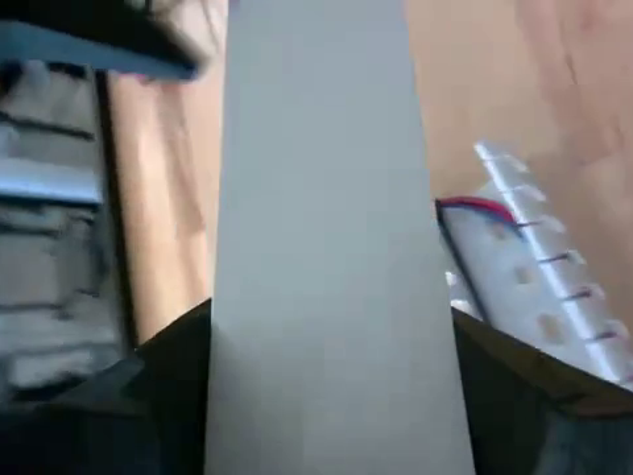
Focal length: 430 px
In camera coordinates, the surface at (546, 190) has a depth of 208 millimeters.
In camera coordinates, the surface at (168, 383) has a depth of 63 millimeters.
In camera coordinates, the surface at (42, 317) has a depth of 2811 millimeters.
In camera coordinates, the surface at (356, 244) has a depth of 95 millimeters.
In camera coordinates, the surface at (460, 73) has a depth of 236 millimeters.
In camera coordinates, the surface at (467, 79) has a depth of 233 millimeters.
